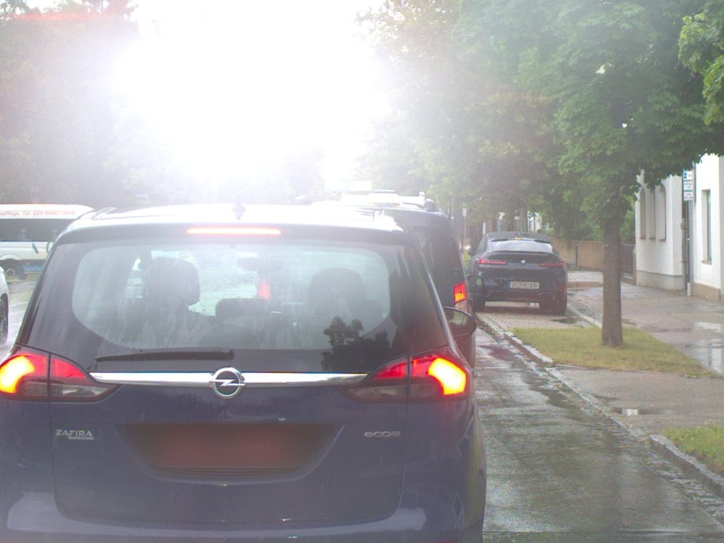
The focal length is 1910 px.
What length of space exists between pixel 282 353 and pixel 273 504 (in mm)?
489

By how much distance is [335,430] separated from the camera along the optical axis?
20.5 ft

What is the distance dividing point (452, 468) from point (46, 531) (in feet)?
4.43

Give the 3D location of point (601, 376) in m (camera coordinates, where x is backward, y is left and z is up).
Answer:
(-20.91, -2.62, -1.14)

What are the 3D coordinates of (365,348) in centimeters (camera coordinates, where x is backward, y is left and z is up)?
(-633, -1, -25)

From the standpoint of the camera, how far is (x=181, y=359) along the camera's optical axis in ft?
20.6

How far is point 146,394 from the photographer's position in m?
6.26

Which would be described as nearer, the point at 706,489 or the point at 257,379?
the point at 257,379

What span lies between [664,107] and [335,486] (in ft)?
68.4

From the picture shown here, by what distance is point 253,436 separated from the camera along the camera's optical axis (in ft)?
20.6

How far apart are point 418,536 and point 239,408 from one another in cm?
72

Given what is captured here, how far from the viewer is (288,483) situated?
20.4ft

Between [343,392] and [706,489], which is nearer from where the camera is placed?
[343,392]

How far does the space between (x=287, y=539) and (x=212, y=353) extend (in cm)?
65

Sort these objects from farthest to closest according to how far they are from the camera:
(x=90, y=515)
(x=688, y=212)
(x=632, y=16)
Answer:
(x=688, y=212), (x=632, y=16), (x=90, y=515)

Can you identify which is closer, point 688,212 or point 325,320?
point 325,320

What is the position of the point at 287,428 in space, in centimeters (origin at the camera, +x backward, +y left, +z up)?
(-626, 24, -51)

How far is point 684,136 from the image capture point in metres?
23.3

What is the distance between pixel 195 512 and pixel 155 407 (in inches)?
14.2

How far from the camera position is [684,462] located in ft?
43.1

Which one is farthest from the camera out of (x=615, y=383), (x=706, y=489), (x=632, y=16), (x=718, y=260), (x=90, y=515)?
(x=718, y=260)

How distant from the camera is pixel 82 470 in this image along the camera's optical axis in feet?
20.5

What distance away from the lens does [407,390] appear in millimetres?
6386
